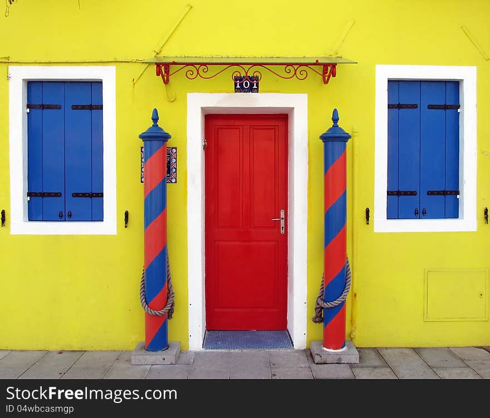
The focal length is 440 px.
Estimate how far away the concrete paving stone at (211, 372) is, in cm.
384.4
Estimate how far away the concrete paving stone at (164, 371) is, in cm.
385.4
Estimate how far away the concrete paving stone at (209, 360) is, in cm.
410.5
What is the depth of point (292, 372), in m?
3.814
